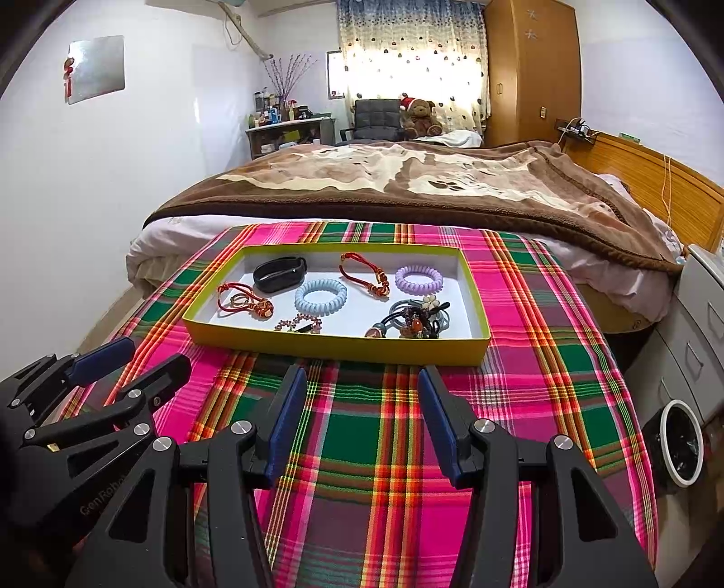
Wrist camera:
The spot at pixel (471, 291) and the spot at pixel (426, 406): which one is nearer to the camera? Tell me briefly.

It looks like the spot at pixel (426, 406) is nearer.

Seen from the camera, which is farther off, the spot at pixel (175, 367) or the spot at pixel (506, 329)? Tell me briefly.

The spot at pixel (506, 329) is more distant.

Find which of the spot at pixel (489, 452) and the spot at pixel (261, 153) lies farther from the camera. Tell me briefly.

The spot at pixel (261, 153) lies farther out.

